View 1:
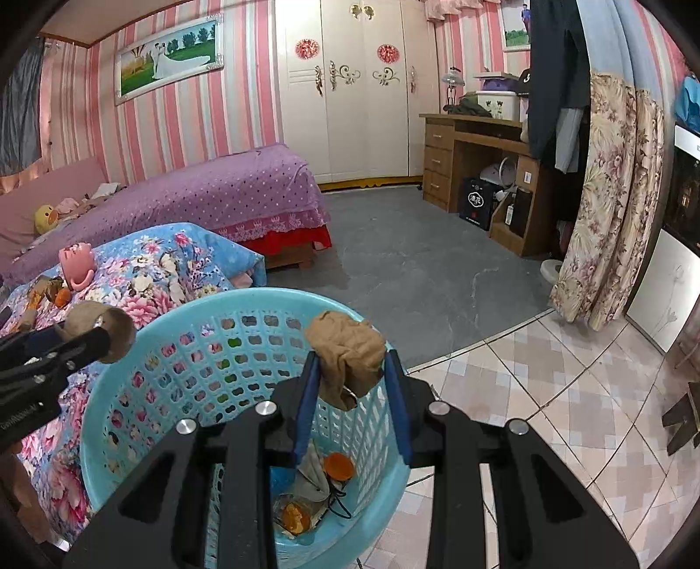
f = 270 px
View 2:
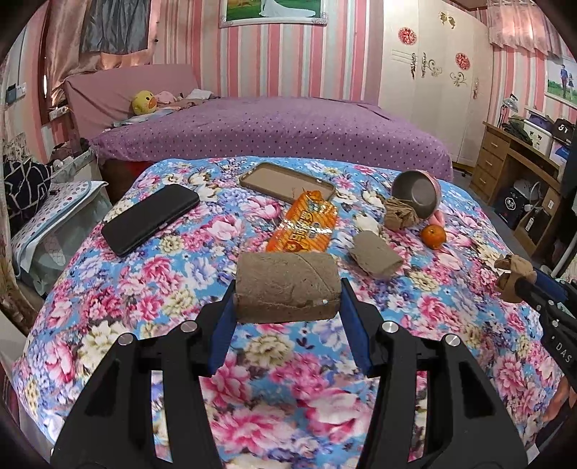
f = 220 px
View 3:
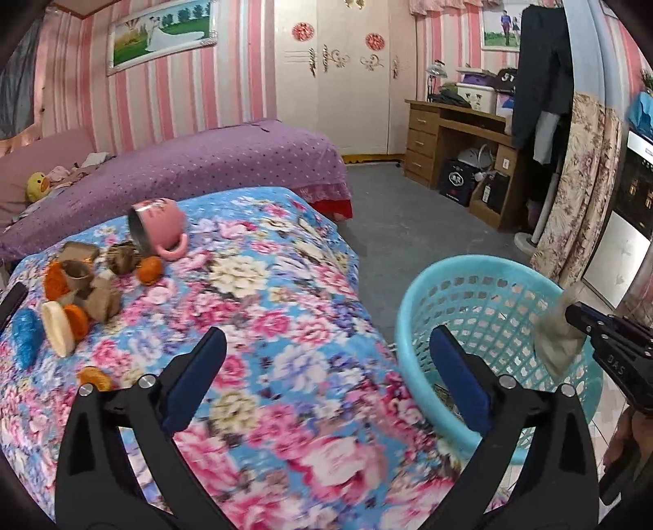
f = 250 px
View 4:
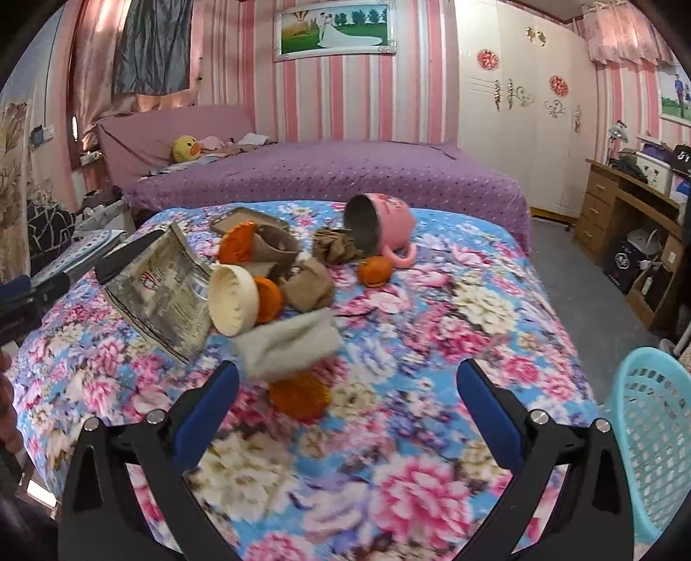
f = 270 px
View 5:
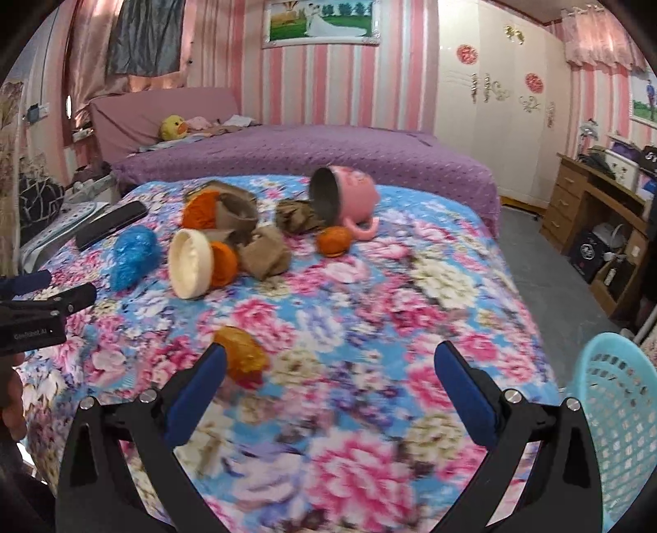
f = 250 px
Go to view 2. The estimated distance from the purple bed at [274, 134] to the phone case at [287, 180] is 62.3 cm.
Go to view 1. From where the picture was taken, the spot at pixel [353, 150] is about 226.7 cm away.
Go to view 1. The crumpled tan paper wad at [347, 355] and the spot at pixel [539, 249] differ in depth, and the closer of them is the crumpled tan paper wad at [347, 355].
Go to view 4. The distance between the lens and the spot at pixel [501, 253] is 32.0 cm.
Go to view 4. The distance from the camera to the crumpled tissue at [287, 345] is 15.7 cm.
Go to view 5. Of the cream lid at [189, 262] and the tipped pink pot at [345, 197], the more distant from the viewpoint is the tipped pink pot.
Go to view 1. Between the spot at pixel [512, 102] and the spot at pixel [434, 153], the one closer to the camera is the spot at pixel [512, 102].
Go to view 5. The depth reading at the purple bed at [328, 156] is 91.8 cm.
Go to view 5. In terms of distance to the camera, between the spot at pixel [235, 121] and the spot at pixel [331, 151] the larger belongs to the spot at pixel [235, 121].
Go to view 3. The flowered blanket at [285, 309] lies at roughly 22.1 cm from the camera.
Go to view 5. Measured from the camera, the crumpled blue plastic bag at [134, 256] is 20.3 cm away.
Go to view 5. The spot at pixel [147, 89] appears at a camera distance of 122.6 cm.
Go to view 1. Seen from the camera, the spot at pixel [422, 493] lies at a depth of 42.4 cm.
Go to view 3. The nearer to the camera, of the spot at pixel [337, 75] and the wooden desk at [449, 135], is the wooden desk at [449, 135].
